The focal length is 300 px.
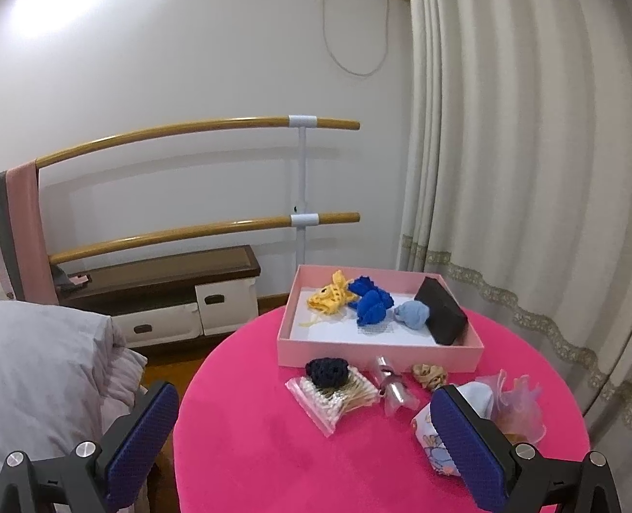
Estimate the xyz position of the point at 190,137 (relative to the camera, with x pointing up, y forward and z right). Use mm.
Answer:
(694, 1532, -698)

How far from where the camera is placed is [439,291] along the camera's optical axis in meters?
0.517

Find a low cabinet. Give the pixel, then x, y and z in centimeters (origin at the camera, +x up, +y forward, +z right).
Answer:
(166,300), at (-23.3, 151.9, -82.5)

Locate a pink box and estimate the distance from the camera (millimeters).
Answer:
[350, 354], 425 millimeters

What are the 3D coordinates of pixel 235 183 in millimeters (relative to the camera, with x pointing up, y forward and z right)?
(443, 1742, -474)

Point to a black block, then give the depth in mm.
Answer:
[440, 315], 491 mm

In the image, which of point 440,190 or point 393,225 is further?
point 393,225

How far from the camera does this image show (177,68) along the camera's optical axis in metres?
1.335

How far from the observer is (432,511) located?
22.3 cm

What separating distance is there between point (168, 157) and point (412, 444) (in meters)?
1.756

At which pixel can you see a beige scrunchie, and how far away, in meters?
(430,375), 0.393 meters

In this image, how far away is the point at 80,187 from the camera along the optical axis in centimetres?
137.3

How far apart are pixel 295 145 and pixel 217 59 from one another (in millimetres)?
719

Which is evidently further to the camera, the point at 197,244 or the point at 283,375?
the point at 197,244

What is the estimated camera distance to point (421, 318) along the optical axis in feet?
1.669

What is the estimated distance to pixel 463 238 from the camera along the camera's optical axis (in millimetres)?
1499

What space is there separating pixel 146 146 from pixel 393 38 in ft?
5.799

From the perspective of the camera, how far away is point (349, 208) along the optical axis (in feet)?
6.911

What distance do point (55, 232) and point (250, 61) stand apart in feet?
5.260

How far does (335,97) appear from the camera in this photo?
1.748 meters

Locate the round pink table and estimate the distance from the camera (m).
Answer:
[302,484], 0.263 m

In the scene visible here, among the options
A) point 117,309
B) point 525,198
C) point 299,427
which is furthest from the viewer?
point 117,309
